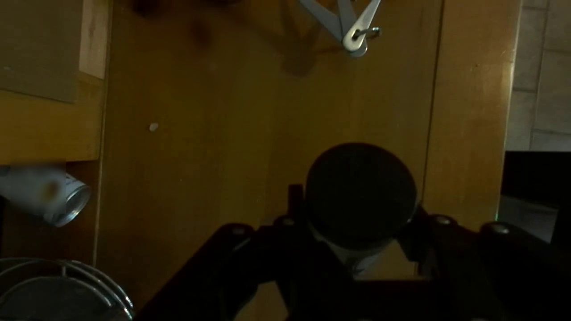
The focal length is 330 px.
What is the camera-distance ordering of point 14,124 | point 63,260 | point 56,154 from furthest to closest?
point 63,260 → point 56,154 → point 14,124

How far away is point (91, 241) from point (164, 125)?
0.420ft

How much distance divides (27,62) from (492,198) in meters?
0.400

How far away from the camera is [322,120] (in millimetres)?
315

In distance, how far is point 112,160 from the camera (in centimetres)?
30.4

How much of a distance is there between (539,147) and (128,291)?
1345 millimetres

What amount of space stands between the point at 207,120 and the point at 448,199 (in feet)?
0.807

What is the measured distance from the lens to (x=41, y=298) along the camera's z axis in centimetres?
29.1

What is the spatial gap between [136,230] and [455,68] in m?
0.342

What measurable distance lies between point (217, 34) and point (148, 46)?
0.065 meters

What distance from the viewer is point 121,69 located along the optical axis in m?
0.301

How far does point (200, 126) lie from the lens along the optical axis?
0.309 m

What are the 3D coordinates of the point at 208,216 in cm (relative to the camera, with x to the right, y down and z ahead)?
(-7.5, 5.2, 31.2)

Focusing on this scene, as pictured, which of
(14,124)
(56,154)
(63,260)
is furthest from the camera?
(63,260)

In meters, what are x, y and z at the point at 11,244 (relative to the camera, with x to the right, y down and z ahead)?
(-0.251, 0.075, 0.299)

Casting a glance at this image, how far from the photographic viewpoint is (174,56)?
11.98 inches

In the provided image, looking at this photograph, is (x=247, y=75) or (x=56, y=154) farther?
(x=247, y=75)

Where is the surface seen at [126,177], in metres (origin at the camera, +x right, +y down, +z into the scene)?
(-0.150, 0.015, 0.306)

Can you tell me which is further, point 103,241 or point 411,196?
point 103,241

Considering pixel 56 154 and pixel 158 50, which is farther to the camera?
pixel 158 50

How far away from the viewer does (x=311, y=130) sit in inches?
12.41

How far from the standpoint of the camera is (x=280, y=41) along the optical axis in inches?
12.21

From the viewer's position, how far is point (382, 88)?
31.5 centimetres
